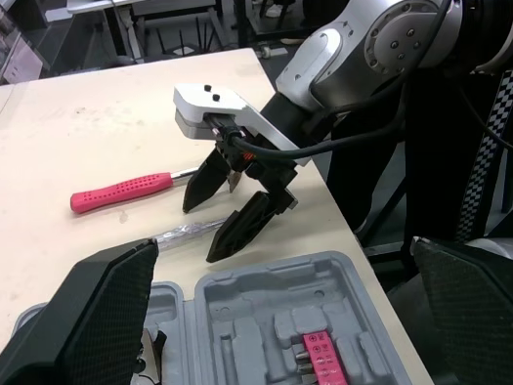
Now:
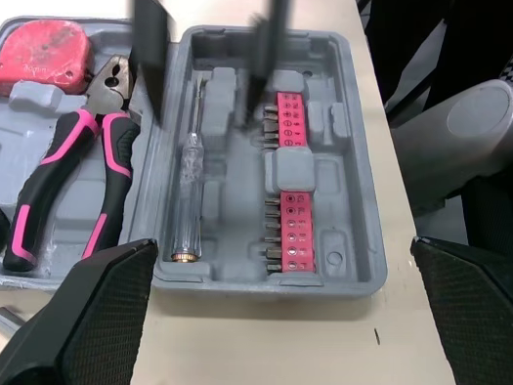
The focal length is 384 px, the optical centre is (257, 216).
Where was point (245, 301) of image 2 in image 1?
out of view
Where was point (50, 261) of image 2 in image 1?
out of view
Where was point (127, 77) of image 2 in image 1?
[152, 355]
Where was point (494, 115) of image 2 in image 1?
hidden
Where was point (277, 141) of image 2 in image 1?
out of view
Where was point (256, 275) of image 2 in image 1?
out of view
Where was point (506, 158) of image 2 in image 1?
out of view
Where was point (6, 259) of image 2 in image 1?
out of view
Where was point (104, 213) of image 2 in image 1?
out of view
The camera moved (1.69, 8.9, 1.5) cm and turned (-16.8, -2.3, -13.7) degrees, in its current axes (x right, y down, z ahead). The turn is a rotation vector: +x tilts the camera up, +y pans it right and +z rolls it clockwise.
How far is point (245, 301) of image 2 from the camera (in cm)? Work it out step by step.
Match in image 1: out of view, so can't triangulate
Depth ≈ 19.0 cm
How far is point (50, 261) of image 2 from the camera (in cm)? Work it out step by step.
Match in image 1: out of view, so can't triangulate
Depth ≈ 18.7 cm
